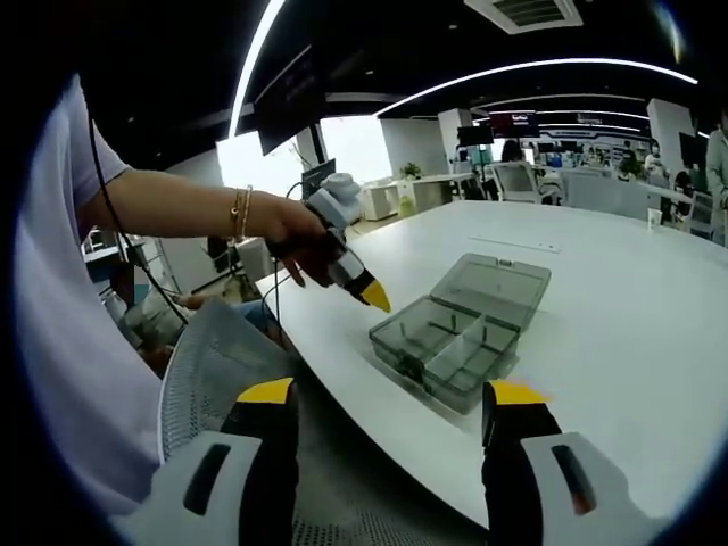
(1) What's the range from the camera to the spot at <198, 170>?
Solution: 10.7 feet
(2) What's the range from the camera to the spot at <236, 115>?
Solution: 8.4 feet
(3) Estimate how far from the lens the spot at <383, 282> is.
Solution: 1.8 feet
